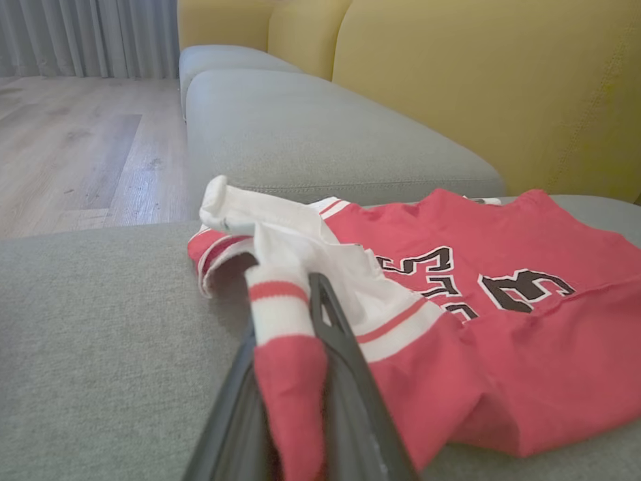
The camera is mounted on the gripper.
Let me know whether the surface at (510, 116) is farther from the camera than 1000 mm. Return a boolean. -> false
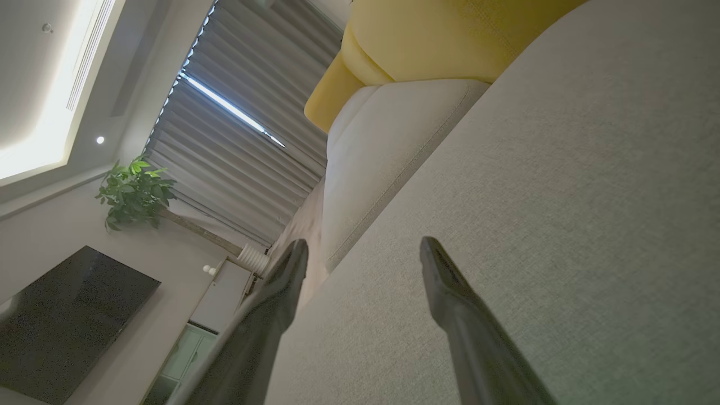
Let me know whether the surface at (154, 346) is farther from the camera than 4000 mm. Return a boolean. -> false
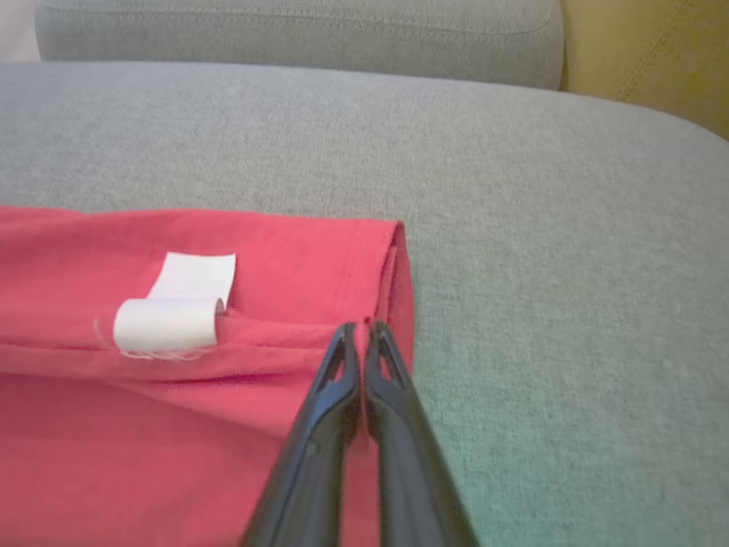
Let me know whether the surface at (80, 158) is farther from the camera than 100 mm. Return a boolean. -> true
